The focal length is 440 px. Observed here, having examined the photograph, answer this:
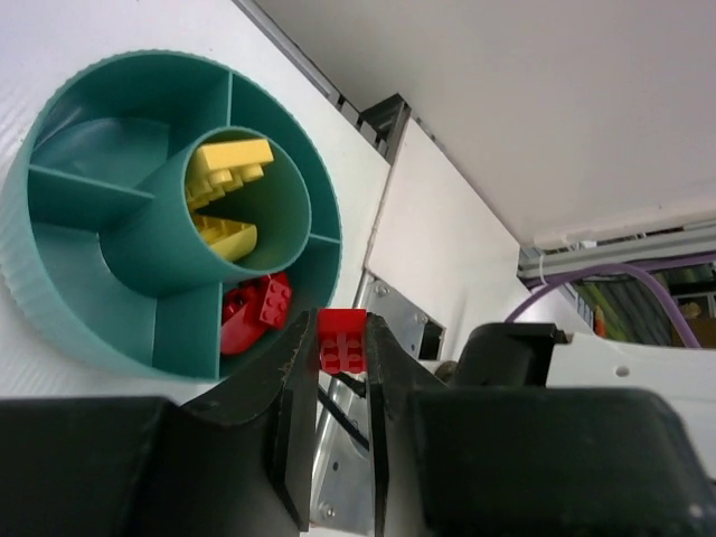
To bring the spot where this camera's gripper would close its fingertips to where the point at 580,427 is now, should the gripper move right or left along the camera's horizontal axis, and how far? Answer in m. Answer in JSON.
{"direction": "right", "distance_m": 0.023}

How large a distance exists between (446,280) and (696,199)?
28.8 centimetres

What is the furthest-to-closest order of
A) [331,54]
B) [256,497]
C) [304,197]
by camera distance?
[331,54], [304,197], [256,497]

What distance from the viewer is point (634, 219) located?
53.3 centimetres

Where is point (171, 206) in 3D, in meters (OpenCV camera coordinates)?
(-0.072, -0.024, 0.165)

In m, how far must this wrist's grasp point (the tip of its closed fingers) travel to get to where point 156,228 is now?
0.089

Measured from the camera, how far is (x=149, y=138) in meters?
0.247

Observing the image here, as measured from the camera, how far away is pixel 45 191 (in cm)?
16.6

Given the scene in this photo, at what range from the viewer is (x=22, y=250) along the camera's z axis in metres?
0.155

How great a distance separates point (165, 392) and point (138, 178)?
0.405 feet

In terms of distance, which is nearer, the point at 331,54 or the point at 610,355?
the point at 610,355

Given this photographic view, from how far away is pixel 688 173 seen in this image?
463 mm

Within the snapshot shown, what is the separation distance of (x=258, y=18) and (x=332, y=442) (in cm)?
35.6

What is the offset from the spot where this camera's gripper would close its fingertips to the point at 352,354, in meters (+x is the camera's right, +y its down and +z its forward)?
(0.004, 0.009, -0.008)

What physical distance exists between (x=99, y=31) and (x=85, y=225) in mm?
134

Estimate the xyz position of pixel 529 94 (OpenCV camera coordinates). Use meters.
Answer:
(0.166, -0.173, 0.431)

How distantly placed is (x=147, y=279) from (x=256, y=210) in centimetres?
6.2

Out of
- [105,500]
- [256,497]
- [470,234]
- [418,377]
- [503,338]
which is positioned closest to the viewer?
[105,500]

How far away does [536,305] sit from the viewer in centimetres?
64.8

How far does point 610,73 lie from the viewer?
0.395m

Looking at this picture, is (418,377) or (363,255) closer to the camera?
(418,377)

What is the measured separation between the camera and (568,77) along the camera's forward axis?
408mm

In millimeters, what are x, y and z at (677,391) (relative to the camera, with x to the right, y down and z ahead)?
(152, 59, 209)

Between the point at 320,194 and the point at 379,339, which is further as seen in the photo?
the point at 320,194

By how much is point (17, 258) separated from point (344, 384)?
237 mm

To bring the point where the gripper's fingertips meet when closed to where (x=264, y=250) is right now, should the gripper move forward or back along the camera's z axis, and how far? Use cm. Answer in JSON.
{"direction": "forward", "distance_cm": 6.7}

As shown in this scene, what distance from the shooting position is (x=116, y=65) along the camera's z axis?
0.582 ft
